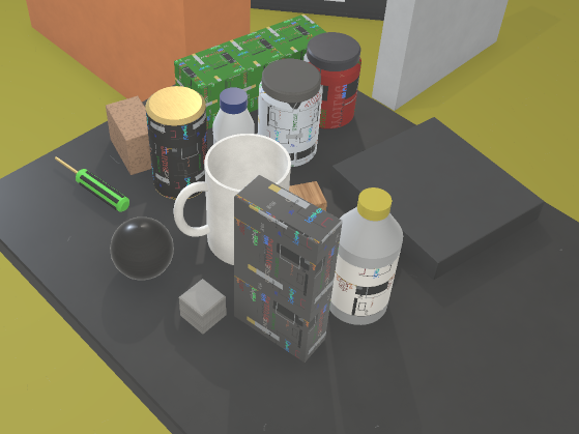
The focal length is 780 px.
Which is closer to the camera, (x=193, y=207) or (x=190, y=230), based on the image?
(x=190, y=230)

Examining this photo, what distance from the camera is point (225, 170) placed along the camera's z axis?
850 mm

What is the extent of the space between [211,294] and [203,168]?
0.178m

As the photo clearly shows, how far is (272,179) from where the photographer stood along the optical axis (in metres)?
0.858

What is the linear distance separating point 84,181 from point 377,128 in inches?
14.90

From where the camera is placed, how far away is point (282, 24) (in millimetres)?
1051

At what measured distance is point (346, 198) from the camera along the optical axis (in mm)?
928

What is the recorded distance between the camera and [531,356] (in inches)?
31.22

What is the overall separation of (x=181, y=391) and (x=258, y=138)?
0.271 metres

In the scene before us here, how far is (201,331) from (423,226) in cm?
26.8

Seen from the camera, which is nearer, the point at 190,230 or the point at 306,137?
the point at 190,230

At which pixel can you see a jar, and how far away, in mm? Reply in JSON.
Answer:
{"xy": [336, 76], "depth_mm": 947}

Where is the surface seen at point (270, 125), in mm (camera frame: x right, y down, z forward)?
(-22, -107, 914)

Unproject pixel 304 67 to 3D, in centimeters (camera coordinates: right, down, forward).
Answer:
(1.7, -17.3, 90.9)

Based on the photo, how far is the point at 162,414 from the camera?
73.4 cm

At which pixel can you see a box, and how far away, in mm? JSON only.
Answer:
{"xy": [129, 133], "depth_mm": 906}

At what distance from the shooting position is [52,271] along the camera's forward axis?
83.1 centimetres

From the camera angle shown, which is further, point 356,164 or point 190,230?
point 356,164

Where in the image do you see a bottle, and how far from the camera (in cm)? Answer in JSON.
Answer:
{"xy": [366, 259], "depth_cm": 73.2}

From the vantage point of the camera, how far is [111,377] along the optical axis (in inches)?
64.88
